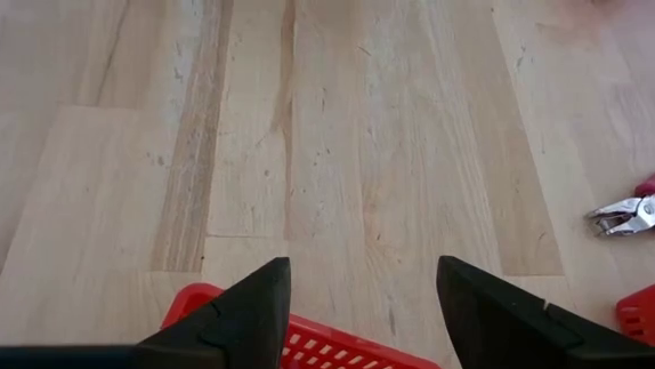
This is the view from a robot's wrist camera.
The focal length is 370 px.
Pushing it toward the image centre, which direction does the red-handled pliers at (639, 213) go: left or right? Left.
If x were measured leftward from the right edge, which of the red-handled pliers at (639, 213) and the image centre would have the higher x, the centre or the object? The centre.
